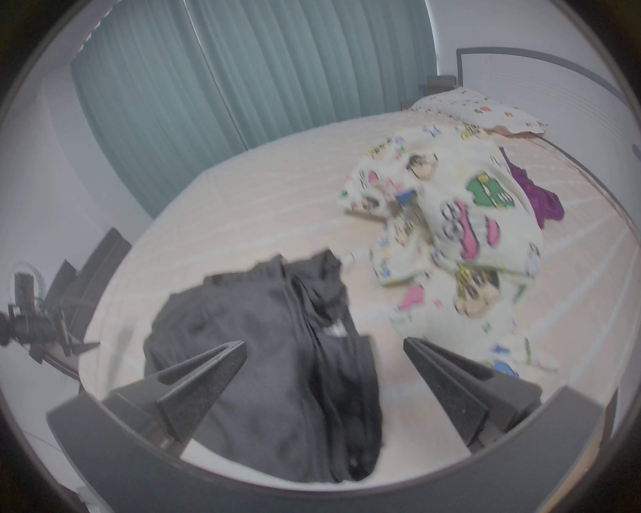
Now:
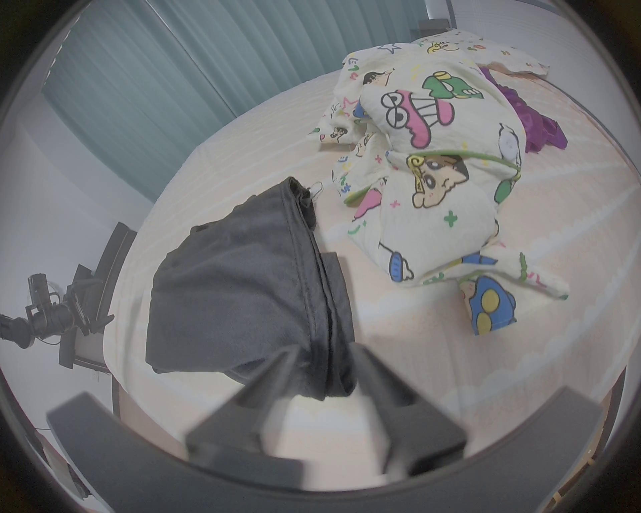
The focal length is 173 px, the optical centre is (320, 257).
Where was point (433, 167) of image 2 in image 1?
[477, 282]
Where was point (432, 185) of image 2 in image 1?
[474, 297]
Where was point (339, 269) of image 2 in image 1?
[374, 350]
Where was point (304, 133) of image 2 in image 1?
[328, 191]
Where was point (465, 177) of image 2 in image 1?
[498, 291]
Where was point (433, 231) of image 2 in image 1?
[471, 336]
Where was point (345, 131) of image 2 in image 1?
[376, 204]
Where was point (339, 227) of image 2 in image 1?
[375, 309]
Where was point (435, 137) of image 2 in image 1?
[482, 254]
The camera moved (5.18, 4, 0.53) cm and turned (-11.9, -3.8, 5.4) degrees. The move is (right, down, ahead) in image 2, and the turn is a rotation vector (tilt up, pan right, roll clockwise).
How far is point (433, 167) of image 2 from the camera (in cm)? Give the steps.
Same point in image 1: (477, 282)
Lens distortion: too large to triangulate
Depth by eye ≈ 8.2 cm
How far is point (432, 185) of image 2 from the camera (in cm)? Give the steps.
Same point in image 1: (474, 297)
Lens distortion: too large to triangulate
Depth by eye ≈ 8.7 cm
